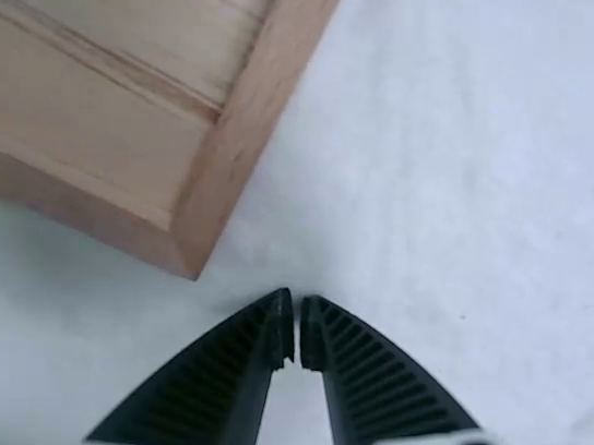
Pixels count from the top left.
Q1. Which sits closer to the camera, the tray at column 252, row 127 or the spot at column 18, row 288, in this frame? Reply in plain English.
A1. Depth-wise, of the tray at column 252, row 127 and the spot at column 18, row 288, the nearer is the tray at column 252, row 127.

